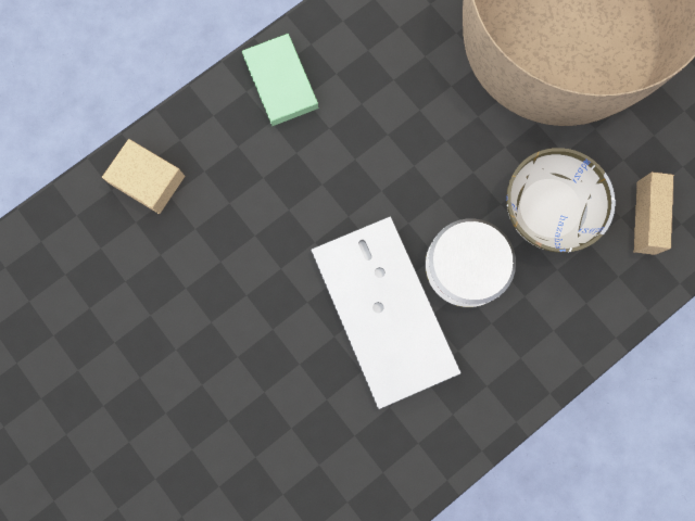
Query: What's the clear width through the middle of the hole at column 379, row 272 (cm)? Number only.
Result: 1.1
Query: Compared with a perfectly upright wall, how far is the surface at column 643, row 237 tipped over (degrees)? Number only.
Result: 1
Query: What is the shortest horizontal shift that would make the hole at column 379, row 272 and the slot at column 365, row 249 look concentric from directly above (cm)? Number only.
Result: 2.7
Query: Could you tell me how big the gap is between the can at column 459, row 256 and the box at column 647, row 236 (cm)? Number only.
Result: 13.0
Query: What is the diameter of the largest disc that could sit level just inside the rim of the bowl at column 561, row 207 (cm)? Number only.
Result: 9.8
